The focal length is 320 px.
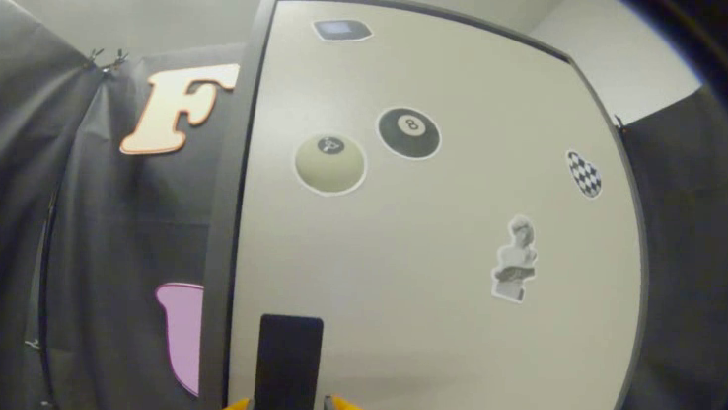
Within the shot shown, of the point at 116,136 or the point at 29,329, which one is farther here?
the point at 116,136

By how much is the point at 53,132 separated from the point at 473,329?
40.32 inches

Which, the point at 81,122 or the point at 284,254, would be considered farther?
the point at 81,122

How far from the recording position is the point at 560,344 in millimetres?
172

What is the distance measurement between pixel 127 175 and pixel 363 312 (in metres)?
0.739

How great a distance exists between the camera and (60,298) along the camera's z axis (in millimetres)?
473

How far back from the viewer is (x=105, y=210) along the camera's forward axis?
582 mm

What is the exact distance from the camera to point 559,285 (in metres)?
0.186

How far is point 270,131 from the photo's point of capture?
0.194m

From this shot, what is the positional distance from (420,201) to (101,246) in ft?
2.348

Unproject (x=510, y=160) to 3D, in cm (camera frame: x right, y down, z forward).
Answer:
(10.5, -4.1, 21.5)

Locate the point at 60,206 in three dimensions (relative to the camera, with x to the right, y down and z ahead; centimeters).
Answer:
(-74.9, -5.0, 55.8)

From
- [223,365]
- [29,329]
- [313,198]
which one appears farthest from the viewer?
[29,329]

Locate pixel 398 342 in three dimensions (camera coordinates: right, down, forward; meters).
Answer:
(0.021, 0.082, 0.158)

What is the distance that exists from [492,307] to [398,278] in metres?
0.063

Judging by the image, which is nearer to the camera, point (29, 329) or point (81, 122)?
point (29, 329)

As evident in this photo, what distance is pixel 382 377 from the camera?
0.489 feet

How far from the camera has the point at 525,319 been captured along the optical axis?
0.174 meters

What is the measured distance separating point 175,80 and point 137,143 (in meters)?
0.257

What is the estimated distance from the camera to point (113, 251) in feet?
1.801

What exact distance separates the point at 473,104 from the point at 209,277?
228mm

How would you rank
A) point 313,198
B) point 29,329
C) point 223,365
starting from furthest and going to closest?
point 29,329 > point 313,198 > point 223,365

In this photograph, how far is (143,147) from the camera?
26.02 inches
